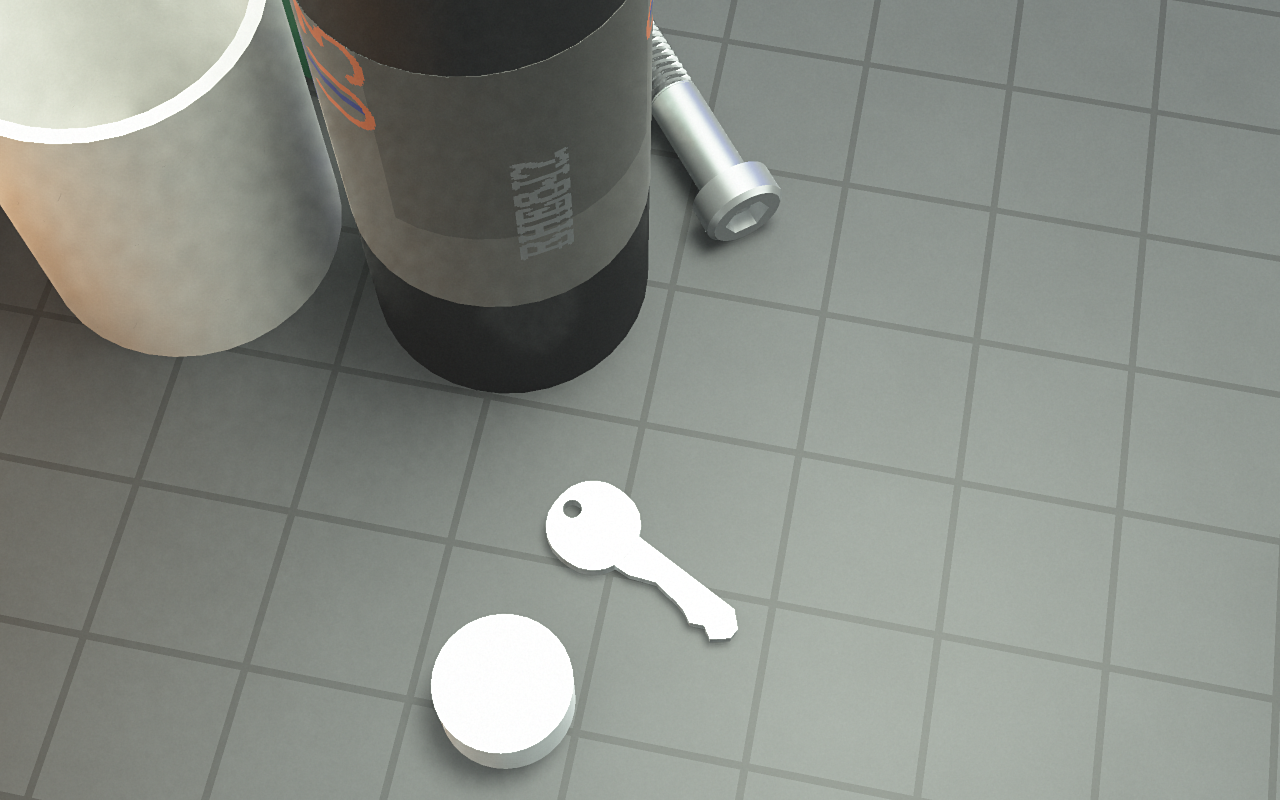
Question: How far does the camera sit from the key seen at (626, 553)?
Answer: 0.342 m

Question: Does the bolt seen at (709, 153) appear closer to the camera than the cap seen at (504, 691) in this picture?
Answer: nope

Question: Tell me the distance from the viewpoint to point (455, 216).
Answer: 0.294 m

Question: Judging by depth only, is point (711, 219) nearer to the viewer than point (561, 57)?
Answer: nope

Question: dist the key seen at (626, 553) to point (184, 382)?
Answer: 0.103 m

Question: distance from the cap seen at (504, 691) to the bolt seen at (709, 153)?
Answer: 0.126 m

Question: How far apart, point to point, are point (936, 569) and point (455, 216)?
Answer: 0.125 m

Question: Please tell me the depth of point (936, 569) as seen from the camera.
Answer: 0.345 m

